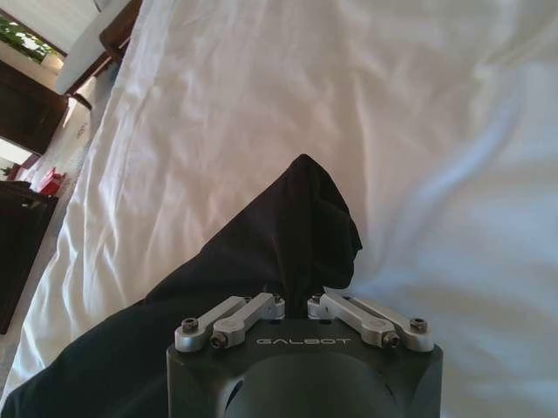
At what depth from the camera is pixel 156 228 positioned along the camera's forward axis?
441mm

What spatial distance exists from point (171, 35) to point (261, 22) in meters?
0.306

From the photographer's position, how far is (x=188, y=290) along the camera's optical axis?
311mm

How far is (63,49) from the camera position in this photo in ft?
12.340

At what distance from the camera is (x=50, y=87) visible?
4393 millimetres

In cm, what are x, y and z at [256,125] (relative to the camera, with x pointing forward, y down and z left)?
(40.6, -10.2, 2.2)

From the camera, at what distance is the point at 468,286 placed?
0.651ft

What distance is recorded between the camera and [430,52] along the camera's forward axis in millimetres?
292

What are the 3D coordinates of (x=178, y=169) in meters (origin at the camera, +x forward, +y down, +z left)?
(0.477, -0.059, 0.135)

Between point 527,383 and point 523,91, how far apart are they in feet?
0.577

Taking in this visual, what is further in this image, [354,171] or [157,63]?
[157,63]

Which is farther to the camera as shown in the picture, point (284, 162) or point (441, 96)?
point (284, 162)

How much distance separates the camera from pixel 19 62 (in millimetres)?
4199

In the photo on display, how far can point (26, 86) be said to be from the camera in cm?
414.8

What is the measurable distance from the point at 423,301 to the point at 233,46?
0.453 m

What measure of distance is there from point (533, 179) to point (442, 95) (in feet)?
0.340

